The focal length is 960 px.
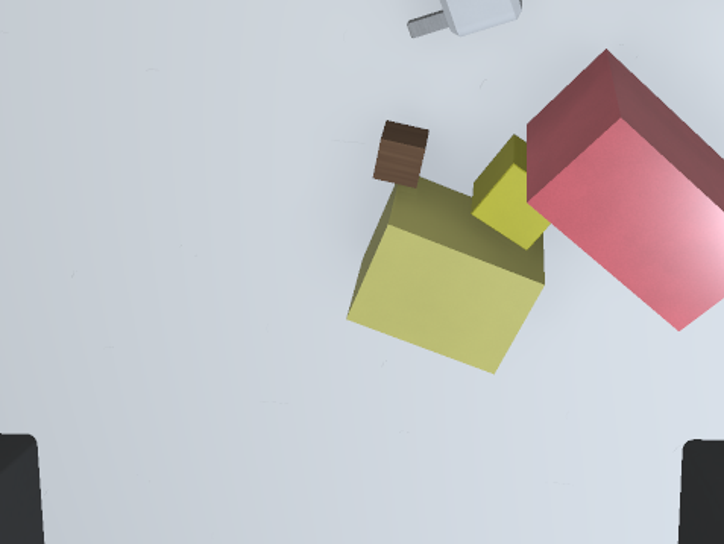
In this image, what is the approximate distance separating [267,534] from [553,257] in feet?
0.80

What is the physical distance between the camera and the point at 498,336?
1.317 ft

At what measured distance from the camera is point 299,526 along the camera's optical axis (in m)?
0.55

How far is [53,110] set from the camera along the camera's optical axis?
42.9cm

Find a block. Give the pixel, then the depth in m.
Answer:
(507, 196), 0.387 m

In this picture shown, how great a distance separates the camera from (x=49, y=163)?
0.44m

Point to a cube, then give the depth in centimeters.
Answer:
(401,154), 39.5 centimeters

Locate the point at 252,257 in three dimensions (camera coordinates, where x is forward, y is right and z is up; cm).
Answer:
(45.6, -5.1, 0.7)

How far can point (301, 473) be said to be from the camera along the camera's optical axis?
528 mm

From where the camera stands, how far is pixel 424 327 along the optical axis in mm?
404

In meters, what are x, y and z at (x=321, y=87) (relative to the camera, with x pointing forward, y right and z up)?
(0.404, -0.017, 0.078)

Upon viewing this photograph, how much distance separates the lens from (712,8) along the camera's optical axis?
36.2 cm

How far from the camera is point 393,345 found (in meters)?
0.47
